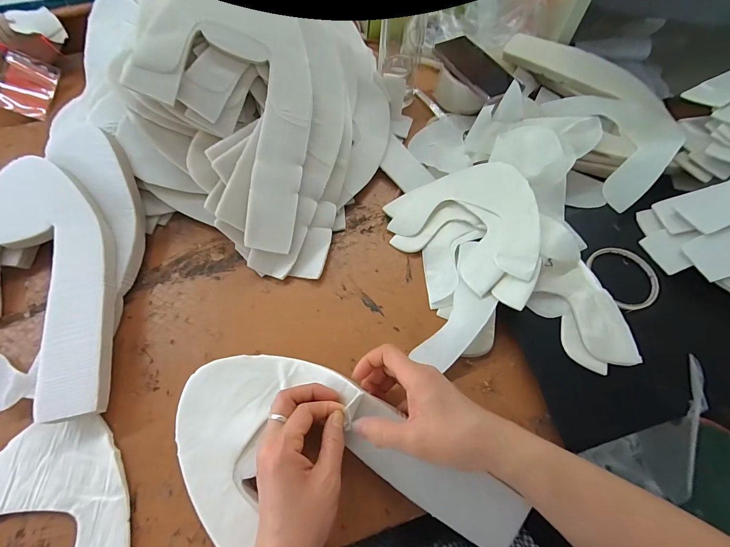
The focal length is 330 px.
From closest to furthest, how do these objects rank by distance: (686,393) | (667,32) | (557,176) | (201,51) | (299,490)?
(299,490) → (686,393) → (201,51) → (557,176) → (667,32)

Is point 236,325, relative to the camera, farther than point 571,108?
No

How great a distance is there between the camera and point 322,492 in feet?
0.84

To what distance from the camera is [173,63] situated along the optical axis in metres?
0.37

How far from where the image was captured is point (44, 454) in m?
0.33

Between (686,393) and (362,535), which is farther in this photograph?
(686,393)

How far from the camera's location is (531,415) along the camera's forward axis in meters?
0.36

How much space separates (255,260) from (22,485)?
0.31 meters

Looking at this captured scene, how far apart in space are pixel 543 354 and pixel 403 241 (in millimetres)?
218

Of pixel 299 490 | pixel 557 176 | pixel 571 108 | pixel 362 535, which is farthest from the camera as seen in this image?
pixel 571 108

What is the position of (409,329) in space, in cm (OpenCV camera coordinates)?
(5.5, 6.9, 40.3)

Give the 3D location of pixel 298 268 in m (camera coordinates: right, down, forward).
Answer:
(-0.086, -0.007, 0.427)

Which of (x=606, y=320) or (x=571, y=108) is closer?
(x=606, y=320)

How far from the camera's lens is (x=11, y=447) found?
331 millimetres

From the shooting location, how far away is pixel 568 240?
1.318ft

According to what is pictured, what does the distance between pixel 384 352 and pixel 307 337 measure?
0.399ft

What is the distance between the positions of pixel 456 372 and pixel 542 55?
1.800 feet

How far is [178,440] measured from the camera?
12.70 inches

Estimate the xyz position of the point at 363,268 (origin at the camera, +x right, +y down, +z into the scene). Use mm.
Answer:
(-2, -6, 440)

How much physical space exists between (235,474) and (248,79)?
441mm

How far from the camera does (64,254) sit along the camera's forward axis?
1.261 ft

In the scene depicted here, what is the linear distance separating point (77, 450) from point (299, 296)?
268mm

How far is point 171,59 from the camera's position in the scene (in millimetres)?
367
